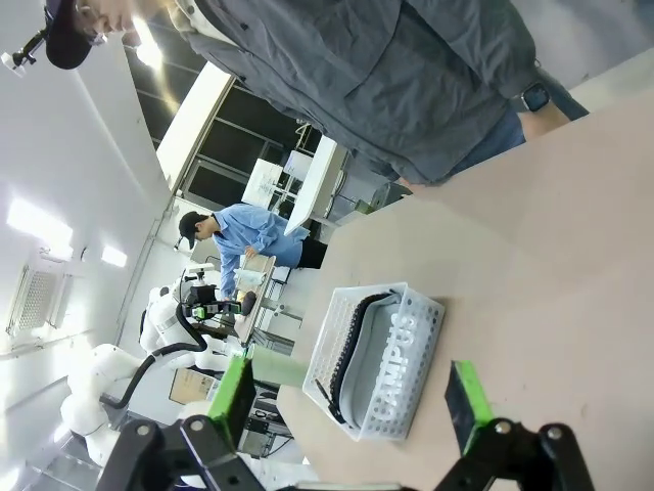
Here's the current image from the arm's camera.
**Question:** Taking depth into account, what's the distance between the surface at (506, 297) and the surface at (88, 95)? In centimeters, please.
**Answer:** about 333.7 centimeters

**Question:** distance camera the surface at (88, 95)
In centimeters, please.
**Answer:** about 251.6 centimeters

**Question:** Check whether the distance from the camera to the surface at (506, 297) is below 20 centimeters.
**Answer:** no

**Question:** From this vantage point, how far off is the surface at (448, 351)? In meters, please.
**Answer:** about 0.495 meters

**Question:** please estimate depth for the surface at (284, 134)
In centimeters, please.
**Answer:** about 646.4 centimeters

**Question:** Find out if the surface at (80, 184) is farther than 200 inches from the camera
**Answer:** no

